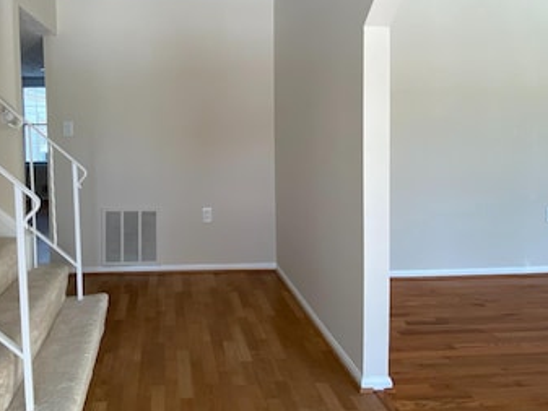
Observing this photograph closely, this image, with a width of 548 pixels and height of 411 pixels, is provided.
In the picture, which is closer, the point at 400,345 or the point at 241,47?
the point at 400,345

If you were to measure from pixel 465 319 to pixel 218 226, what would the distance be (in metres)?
1.78

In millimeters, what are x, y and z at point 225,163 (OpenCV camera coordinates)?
(-431, -364, 3594)

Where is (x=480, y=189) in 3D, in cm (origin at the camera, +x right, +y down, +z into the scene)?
(154, -17, 383)

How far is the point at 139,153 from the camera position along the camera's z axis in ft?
11.2

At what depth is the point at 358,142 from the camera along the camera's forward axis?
2101mm

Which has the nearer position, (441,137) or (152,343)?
(152,343)

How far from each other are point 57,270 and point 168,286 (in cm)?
105

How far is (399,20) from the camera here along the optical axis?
3389 mm

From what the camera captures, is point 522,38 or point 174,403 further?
point 522,38

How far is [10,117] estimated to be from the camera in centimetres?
211

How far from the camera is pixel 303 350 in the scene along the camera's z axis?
2640 millimetres

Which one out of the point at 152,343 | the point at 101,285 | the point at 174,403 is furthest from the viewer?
the point at 101,285

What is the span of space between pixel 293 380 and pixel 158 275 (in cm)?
164

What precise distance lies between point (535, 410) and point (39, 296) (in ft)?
7.56

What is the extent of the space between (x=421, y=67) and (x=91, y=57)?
8.58 feet

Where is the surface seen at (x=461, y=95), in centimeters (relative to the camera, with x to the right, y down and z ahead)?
(139, -89, 364)

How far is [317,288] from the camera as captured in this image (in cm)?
285

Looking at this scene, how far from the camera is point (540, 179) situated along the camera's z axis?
155 inches

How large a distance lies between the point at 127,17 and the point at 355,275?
2.56 meters

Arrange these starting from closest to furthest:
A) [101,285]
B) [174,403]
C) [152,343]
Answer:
[174,403], [152,343], [101,285]

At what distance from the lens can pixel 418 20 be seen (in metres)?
3.43

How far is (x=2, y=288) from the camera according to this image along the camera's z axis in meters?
2.02
